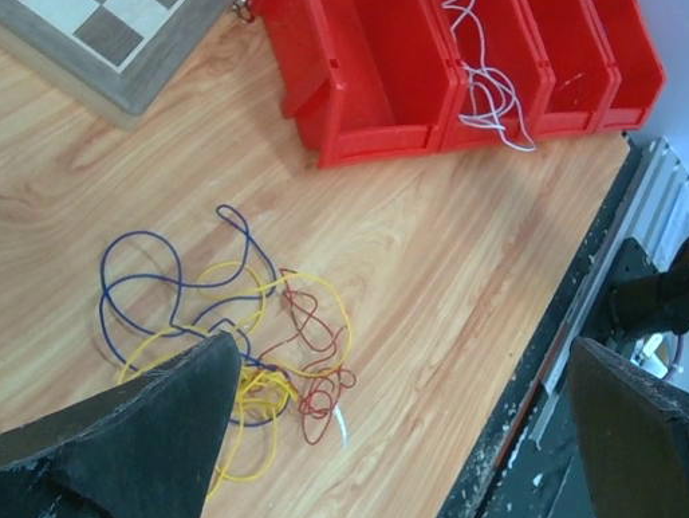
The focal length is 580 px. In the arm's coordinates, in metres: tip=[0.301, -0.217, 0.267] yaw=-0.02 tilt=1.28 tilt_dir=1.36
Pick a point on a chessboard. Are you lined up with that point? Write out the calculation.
Chessboard: pixel (103, 15)
Where the gripper would land, going straight down: (170, 421)
Offset right in the picture ≈ -0.083 m
Offset up in the picture ≈ 0.242 m
Picture right, in the arm's axes = (cos(yaw), sin(yaw)) = (cos(-0.02), sin(-0.02)) = (1.000, -0.020)
Picture up, in the arm's axes = (-sin(yaw), cos(yaw)) = (0.020, 1.000)
Move = offset right * picture right + offset up * picture up = -0.083 * (1.000, -0.020) + 0.242 * (0.020, 1.000) = (-0.078, 0.244) m
New position = tip + move = (0.301, -0.217) + (-0.078, 0.244) = (0.223, 0.027) m
Length of the move = sqrt((-0.078)^2 + 0.244^2) = 0.256 m
Lined up (within 0.02 m)? 0.256 >= 0.02, so no
